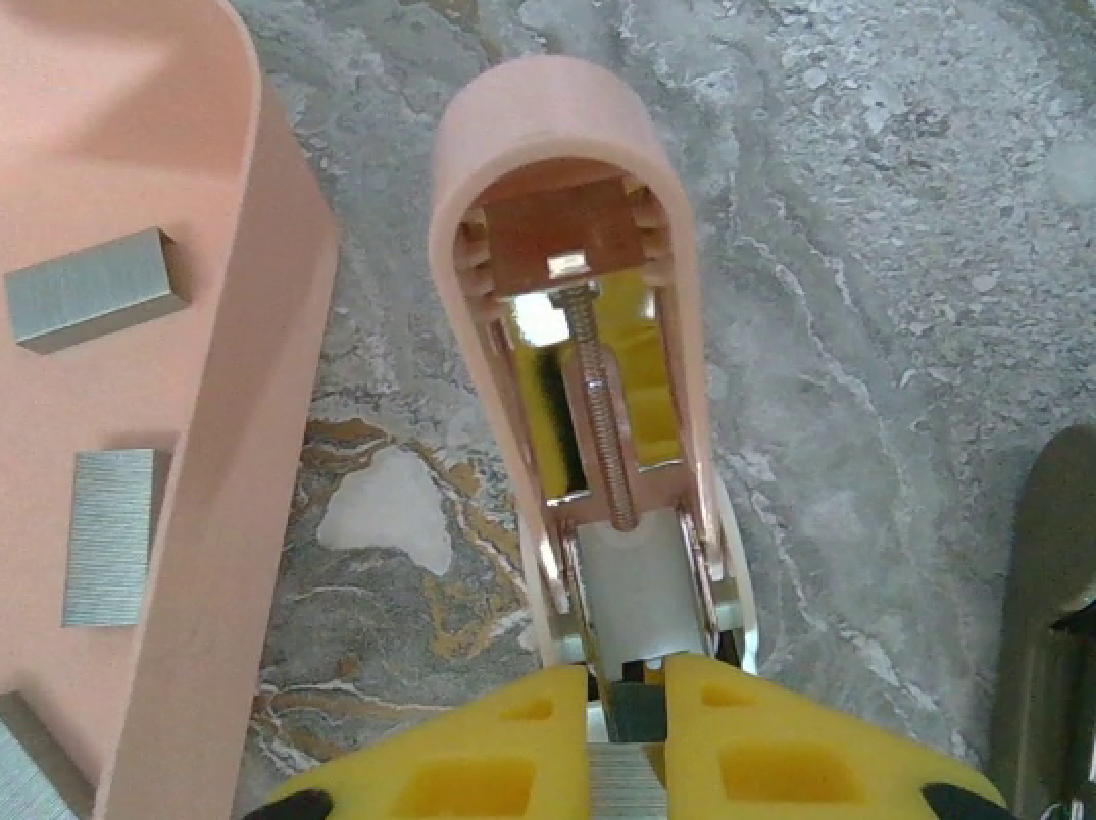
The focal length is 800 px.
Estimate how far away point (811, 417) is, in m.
0.126
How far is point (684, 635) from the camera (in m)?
0.100
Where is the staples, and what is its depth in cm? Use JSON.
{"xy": [90, 292], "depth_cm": 12.5}
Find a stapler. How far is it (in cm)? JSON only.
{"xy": [574, 298], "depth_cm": 7.4}
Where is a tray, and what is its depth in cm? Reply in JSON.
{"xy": [266, 380], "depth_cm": 10.3}
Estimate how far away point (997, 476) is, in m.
0.123
